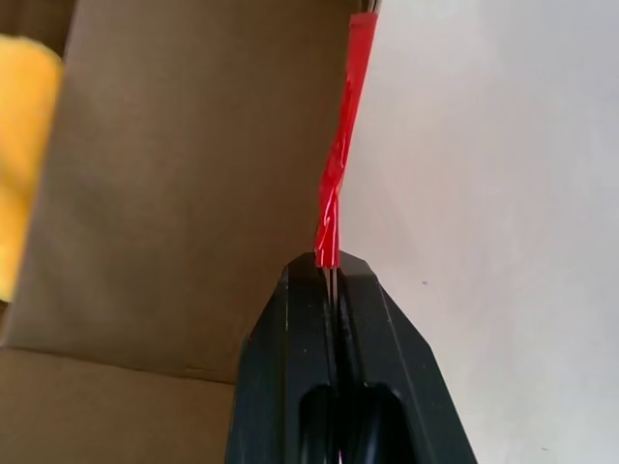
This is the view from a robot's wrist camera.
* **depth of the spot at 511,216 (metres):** 0.137
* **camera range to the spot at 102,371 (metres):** 0.136
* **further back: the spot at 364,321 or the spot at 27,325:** spot at 27,325
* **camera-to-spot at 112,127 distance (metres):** 0.138
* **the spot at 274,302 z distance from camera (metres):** 0.070
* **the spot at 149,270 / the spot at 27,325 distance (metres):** 0.053
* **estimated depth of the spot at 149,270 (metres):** 0.137
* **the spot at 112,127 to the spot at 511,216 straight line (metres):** 0.148
